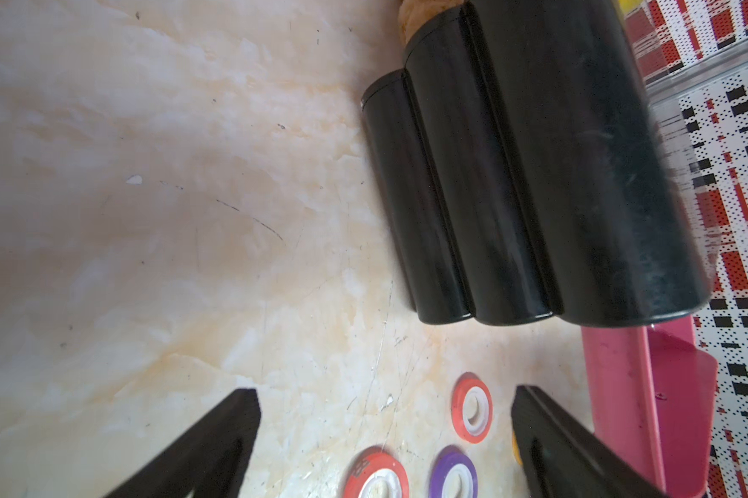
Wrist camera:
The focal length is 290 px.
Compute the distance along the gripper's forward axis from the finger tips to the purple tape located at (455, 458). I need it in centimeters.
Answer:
Approx. 8.2 centimeters.
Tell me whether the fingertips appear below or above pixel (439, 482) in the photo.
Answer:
Above.
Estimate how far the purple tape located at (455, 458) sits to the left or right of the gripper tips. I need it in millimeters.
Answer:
64 millimeters right.
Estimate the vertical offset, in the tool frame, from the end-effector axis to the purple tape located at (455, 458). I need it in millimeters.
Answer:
188 millimeters down.
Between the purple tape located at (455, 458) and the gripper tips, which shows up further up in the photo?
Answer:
The gripper tips.
